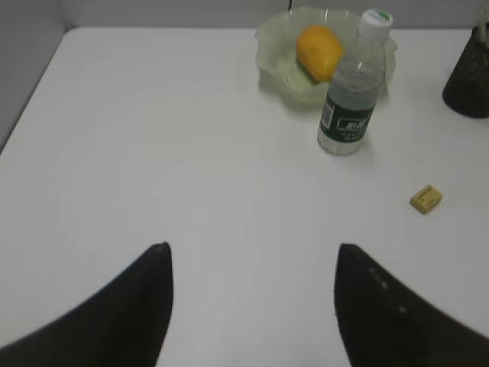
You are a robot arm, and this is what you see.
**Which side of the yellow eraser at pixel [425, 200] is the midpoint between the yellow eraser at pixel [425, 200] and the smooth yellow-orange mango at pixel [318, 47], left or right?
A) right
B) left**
B

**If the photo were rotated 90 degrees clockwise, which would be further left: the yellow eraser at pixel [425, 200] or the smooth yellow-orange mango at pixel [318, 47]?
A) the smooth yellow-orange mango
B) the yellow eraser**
B

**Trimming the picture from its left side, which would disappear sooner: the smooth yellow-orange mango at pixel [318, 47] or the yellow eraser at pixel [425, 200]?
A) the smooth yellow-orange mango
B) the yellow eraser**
A

